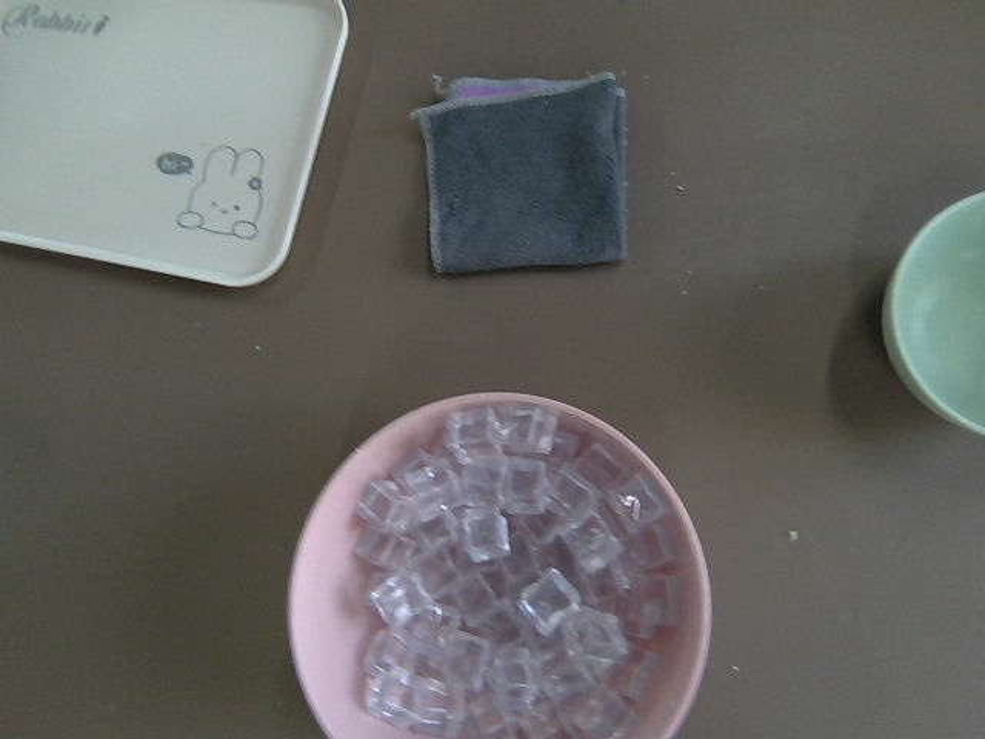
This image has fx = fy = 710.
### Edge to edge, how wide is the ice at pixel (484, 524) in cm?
2.3

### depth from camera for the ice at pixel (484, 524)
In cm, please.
37.1

